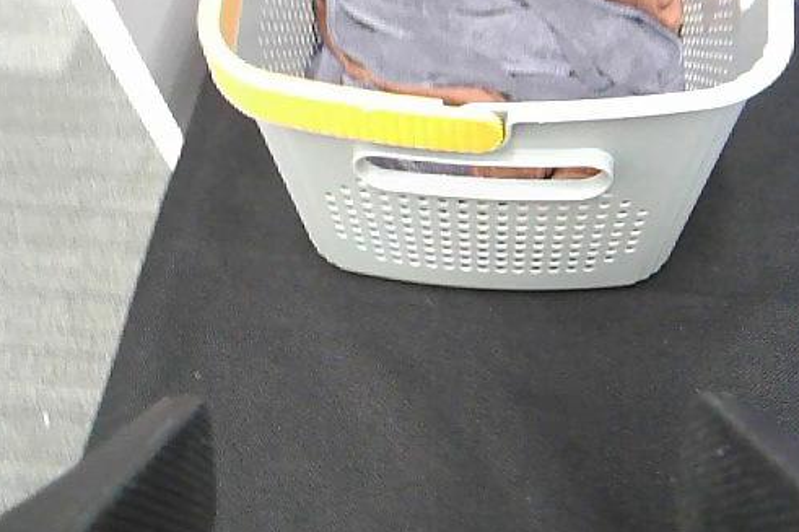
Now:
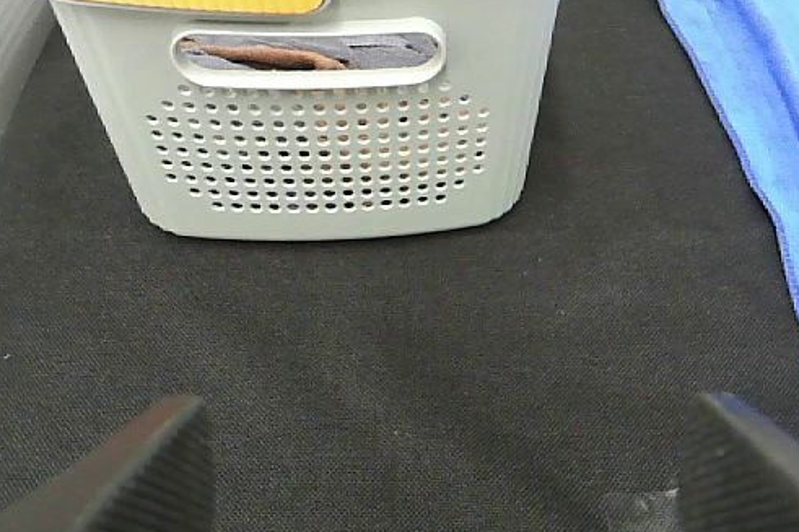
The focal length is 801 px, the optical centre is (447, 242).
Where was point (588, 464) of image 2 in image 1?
out of view
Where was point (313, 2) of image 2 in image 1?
[489, 146]
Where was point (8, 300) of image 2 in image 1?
[199, 317]
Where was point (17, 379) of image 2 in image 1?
[207, 399]
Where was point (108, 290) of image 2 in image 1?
[281, 316]
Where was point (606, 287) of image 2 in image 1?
[745, 366]
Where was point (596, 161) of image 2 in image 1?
[753, 217]
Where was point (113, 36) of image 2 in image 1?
[302, 144]
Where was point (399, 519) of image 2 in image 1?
out of view
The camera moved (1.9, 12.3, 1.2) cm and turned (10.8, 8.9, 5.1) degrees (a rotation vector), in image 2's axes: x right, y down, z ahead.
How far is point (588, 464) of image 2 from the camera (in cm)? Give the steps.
In image 1: out of view, so can't triangulate
Estimated depth ≈ 38.6 cm
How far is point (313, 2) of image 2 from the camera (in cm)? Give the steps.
In image 1: (489, 146)
Lens distortion: small
Corrected for the turn = (489, 146) rotated by (-10.8, -8.9, -5.1) degrees = (362, 300)
Disparity in y = 300 - 2 = 298 px
Pixels from centre = 300 - 242 = 58 px
Depth = (focal length × move down - pixels from centre × move ahead) / disparity = (801 × 12.3 - 58 × 1.2) / 298 = (9852.3 - 69.6) / 298 = 9782.7 / 298 = 32.8 cm
